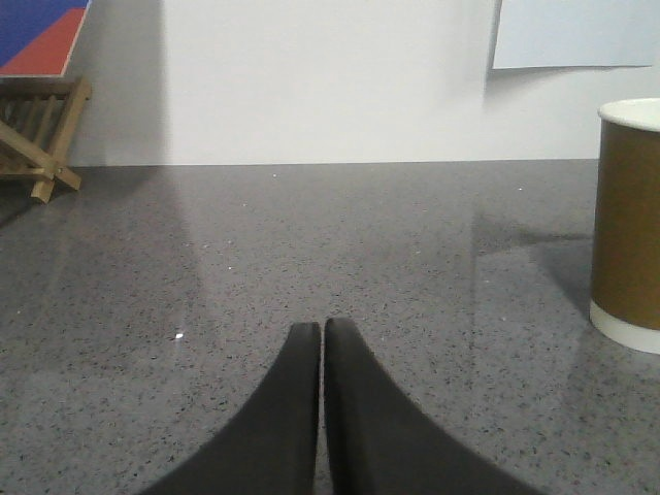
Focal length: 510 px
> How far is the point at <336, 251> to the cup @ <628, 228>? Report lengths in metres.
Straight-line distance, the point at <336, 251> to the cup @ <628, 228>: 0.207 m.
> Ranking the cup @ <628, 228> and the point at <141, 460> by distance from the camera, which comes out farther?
Comparing the cup @ <628, 228> with the point at <141, 460>, the object at greater depth is the cup @ <628, 228>.
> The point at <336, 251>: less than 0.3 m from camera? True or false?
false
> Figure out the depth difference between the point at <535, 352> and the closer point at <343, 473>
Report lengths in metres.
The depth gap between the point at <343, 473> and the farther point at <535, 352> is 0.204 m.
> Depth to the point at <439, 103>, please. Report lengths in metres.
Relative to the camera, the point at <439, 103> sits at a depth of 0.636 m.
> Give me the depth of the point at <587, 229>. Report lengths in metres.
From the lens, the point at <587, 229> is about 0.435 m away.
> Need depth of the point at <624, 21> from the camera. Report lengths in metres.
The estimated depth of the point at <624, 21> from the camera is 0.566 m.
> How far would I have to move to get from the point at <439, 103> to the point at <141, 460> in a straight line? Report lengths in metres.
The straight-line distance between the point at <439, 103> and the point at <141, 460> is 0.537 m.
